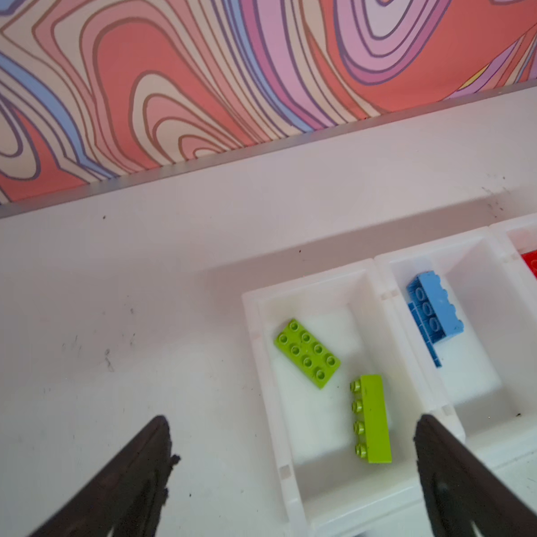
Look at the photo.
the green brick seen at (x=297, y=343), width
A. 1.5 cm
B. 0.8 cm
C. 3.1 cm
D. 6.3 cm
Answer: C
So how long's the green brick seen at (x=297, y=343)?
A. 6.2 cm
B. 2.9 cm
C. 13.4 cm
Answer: A
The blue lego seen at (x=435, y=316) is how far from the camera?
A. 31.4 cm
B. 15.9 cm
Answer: A
